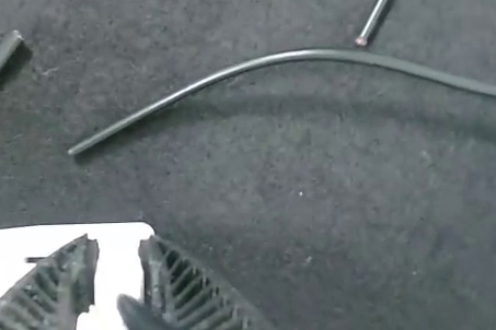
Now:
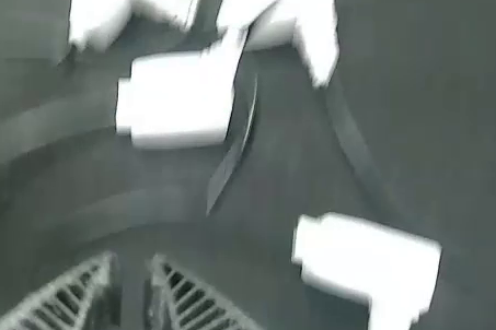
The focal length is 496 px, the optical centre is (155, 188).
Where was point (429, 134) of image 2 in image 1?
out of view
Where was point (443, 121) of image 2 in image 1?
out of view
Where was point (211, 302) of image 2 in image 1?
on the gripper
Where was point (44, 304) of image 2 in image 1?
on the gripper
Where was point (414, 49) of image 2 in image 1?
out of view
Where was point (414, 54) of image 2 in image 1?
out of view
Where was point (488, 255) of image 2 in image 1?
out of view
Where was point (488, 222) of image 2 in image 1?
out of view
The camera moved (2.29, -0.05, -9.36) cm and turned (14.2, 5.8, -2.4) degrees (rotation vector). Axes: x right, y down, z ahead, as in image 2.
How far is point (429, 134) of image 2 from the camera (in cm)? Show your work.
Same point in image 1: out of view, so can't triangulate
Estimated depth ≈ 25.0 cm
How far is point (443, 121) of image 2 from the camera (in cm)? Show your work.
Same point in image 1: out of view, so can't triangulate
Estimated depth ≈ 25.2 cm
